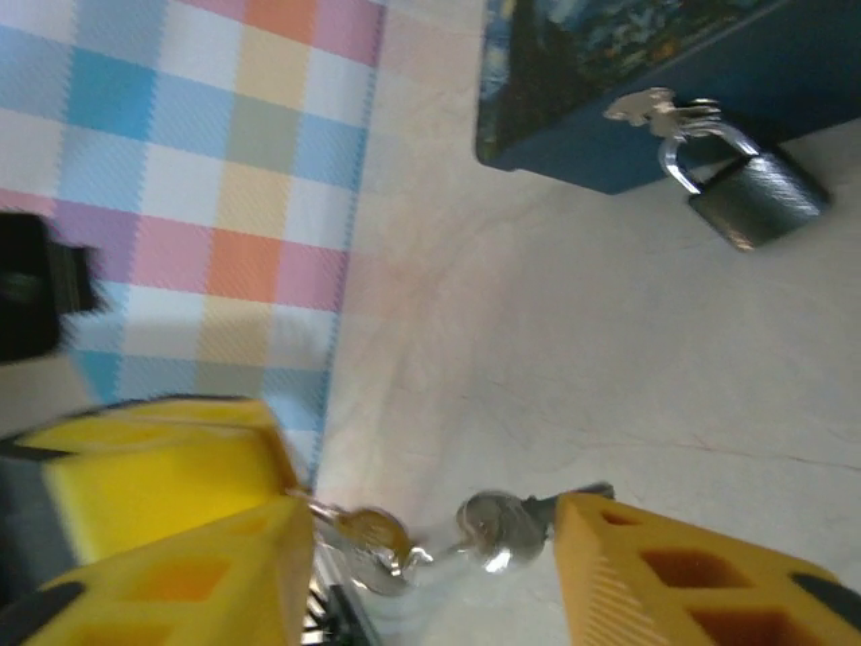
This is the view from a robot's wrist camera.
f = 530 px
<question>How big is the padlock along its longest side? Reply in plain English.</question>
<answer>49 mm or so.</answer>
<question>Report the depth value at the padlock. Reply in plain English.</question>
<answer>I'd say 168 mm.</answer>
